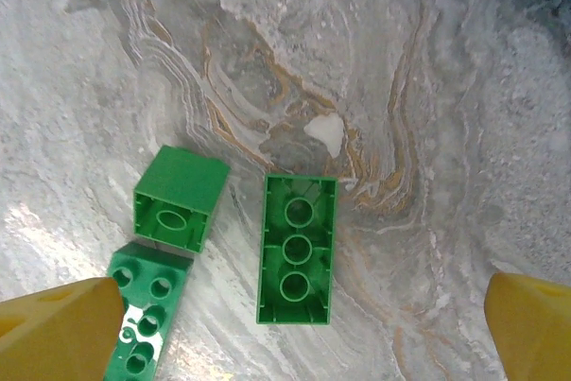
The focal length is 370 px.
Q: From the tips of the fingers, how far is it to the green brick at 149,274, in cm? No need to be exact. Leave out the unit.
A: 9
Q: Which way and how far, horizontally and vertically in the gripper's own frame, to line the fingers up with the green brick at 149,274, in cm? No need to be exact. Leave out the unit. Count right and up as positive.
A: [-6, -4]
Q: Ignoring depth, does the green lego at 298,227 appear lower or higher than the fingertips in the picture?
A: higher
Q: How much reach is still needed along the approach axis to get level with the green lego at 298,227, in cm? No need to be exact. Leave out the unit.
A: 6
